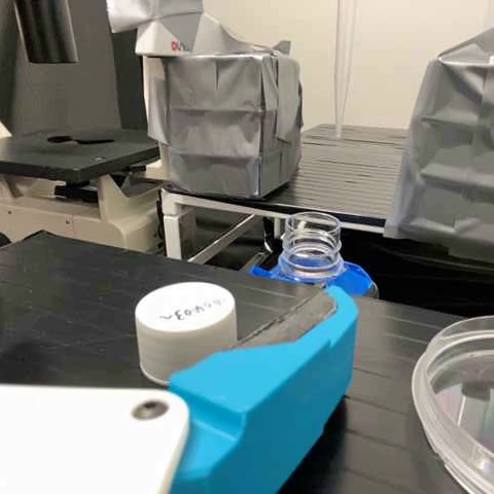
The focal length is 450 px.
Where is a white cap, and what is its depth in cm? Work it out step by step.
Location: (184, 319)
Endpoints: (137, 338), (236, 326)
Apparent span = √((236 - 137)² + (338 - 326)²) = 100 px
Real span ≈ 3.7 cm
Distance from the camera = focal length · real span / apparent span = 450 · 3.7 / 100 = 16.6 cm
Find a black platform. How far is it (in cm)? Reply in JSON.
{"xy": [76, 156], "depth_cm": 41.1}
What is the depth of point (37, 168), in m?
0.385
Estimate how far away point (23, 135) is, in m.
0.507
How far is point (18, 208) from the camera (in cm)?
46.9
